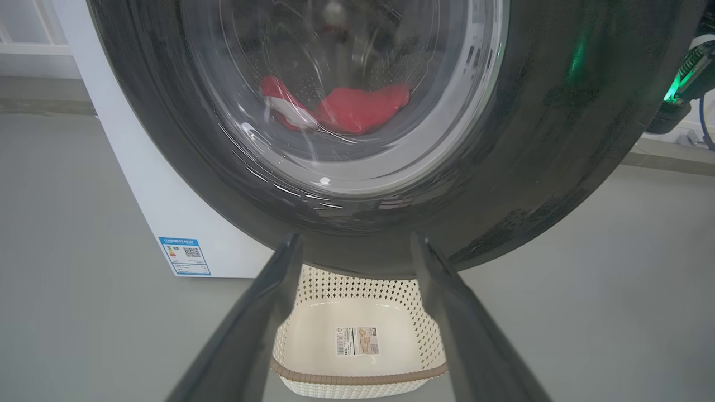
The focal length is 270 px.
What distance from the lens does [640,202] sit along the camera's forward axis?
1.177 m

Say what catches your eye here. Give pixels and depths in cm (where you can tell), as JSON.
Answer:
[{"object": "washing machine", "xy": [168, 212], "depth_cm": 45.4}, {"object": "clothes", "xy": [357, 109]}]

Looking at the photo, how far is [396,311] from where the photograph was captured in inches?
22.77

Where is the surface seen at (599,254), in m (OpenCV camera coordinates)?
(0.816, 0.139, 0.886)

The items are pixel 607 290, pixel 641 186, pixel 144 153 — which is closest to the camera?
pixel 144 153

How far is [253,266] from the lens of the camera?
0.534 metres

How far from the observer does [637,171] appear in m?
1.352

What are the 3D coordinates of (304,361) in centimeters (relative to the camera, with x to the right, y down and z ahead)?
(-9.3, 25.8, 46.9)

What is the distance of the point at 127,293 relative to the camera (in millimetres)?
486

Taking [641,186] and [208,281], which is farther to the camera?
[641,186]

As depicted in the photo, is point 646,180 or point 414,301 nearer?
point 414,301

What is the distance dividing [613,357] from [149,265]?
1042mm

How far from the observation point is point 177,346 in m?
0.441

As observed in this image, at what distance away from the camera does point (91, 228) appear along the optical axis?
571 mm

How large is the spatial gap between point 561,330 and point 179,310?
83.1 centimetres

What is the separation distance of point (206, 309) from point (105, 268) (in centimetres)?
22.6

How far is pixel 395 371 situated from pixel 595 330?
0.547 m

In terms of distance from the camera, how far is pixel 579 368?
562 mm
